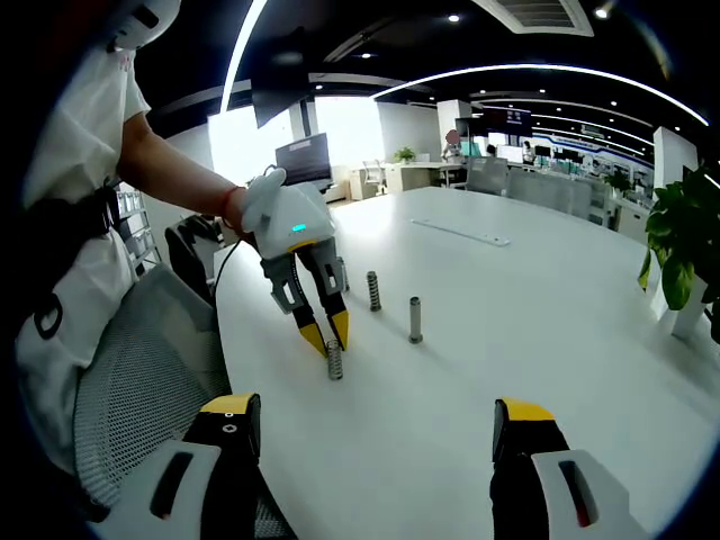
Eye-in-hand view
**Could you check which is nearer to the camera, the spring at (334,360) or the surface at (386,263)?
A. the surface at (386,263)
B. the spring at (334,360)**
B

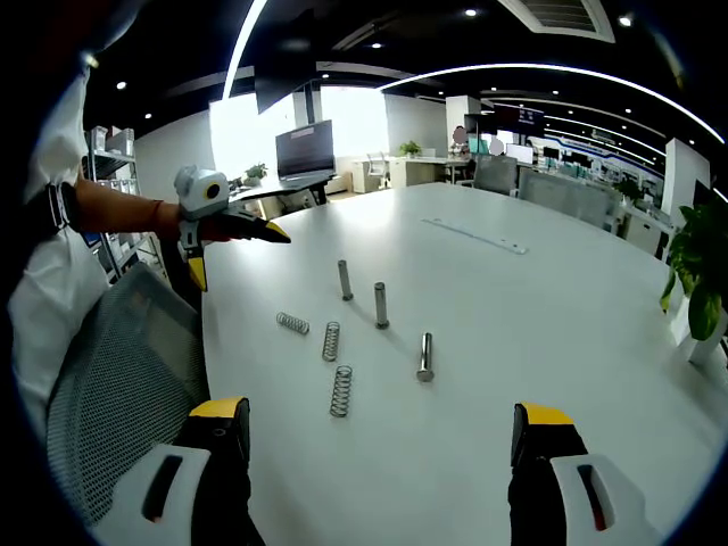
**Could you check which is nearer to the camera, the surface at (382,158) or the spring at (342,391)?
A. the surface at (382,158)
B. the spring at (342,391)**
B

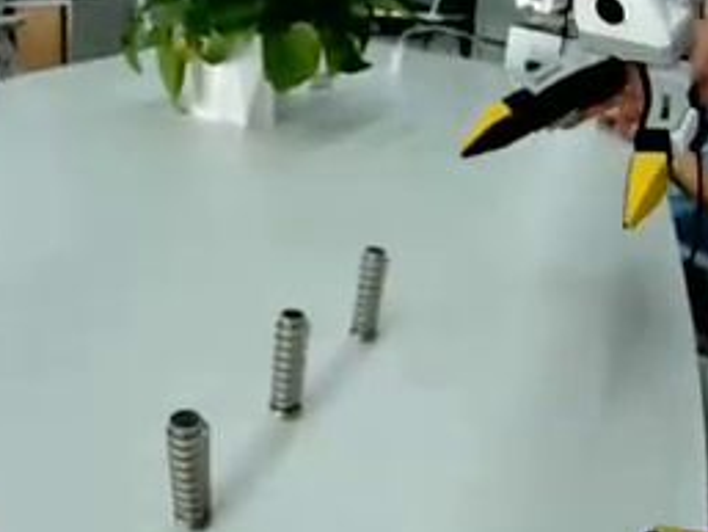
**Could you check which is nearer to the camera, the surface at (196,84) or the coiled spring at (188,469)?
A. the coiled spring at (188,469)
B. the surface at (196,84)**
A

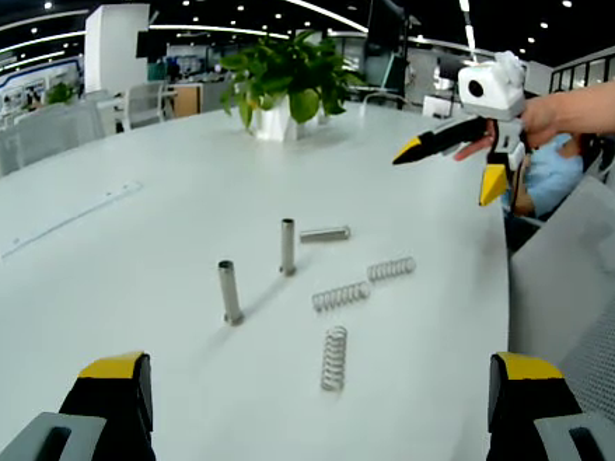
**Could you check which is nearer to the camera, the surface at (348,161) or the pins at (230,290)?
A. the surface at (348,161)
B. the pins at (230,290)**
B

